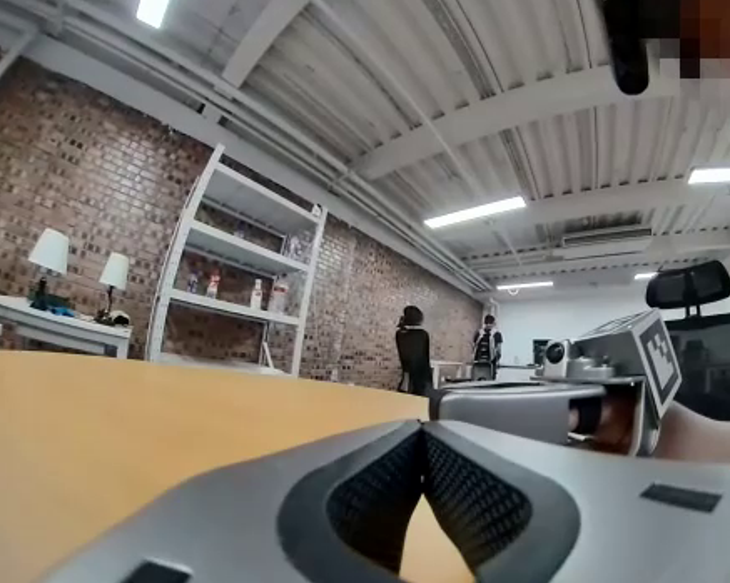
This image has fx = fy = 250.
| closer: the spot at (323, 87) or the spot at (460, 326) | the spot at (323, 87) |
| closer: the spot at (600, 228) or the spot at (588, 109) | the spot at (588, 109) |
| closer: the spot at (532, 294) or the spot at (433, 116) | the spot at (433, 116) |
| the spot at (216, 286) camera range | 161 centimetres |
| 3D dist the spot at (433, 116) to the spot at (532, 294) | 396 centimetres |
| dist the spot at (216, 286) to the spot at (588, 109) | 326 centimetres |
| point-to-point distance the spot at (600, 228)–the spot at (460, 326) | 325 centimetres |
